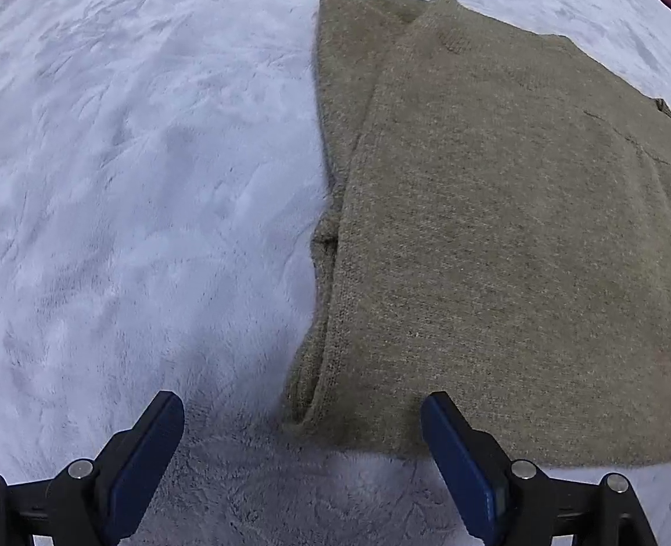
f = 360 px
Operator: What is the distance between the camera and the spot at pixel [147, 218]?
Robot: 158 millimeters
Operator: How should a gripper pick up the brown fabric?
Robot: Pinch an edge gently and lift slowly
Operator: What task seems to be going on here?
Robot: Probably folding or handling cloth
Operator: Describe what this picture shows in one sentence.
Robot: A folded brownish knit garment or cloth lies on a soft, pale lilac-grey plush surface, with the two dark fingers of a gripper at the bottom of the view.
